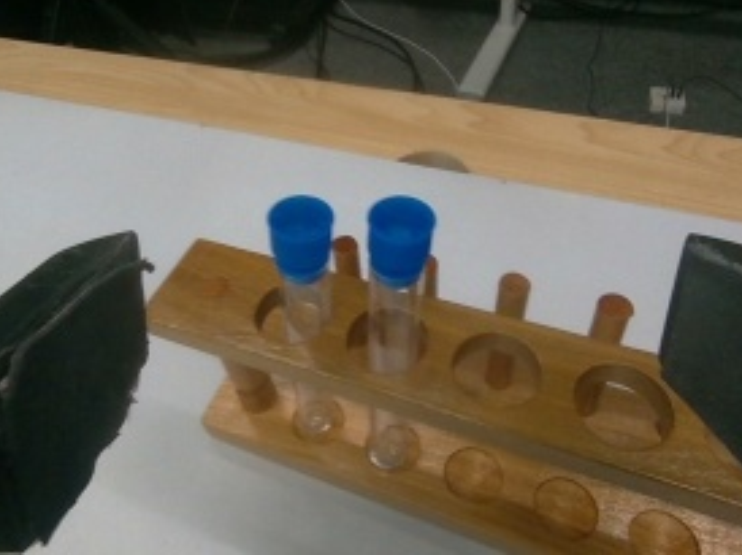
the smooth blue cap at (402, 217) span - 2 centimetres
distance from camera to the smooth blue cap at (402, 217) - 14 centimetres
real distance the smooth blue cap at (402, 217) to the wooden rack at (572, 464) - 7 centimetres
